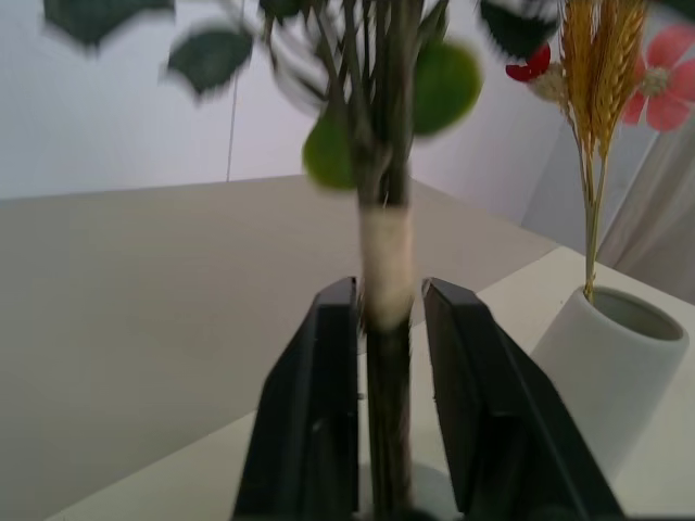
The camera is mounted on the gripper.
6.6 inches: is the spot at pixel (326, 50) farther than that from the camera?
no
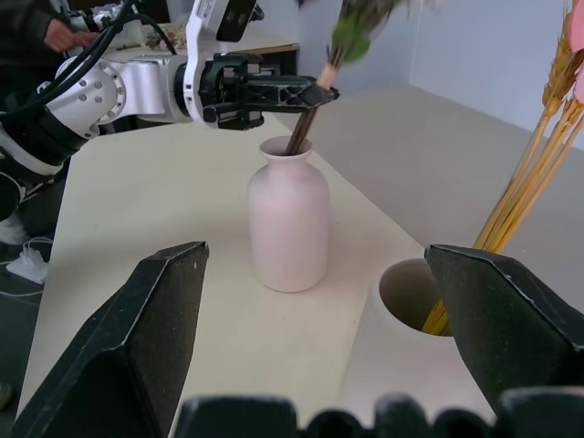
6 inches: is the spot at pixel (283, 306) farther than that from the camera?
yes
